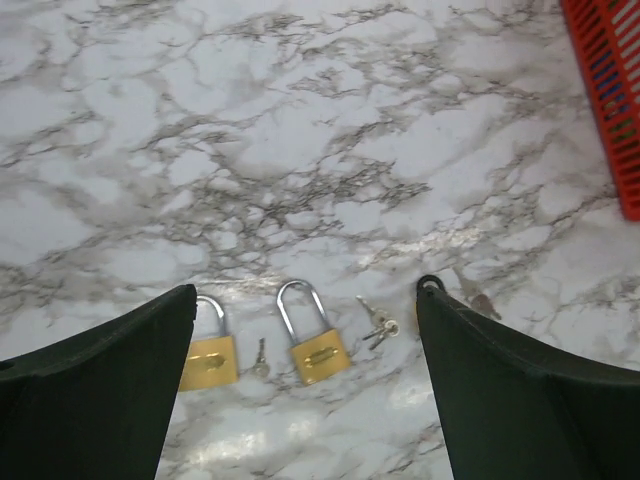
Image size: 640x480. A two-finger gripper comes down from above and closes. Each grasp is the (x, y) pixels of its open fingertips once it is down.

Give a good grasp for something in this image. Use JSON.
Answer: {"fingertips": [[307, 328], [331, 384]]}

